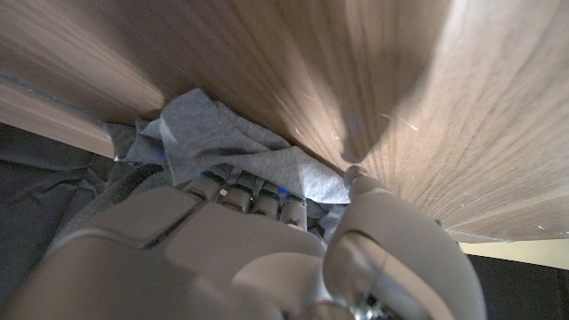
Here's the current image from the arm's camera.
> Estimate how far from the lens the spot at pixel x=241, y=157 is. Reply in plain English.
0.111 m or so.
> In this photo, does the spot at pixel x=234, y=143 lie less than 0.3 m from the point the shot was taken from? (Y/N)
Y
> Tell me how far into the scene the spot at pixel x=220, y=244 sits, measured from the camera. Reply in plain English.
That's 0.062 m.
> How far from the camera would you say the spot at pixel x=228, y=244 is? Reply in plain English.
About 0.062 m.
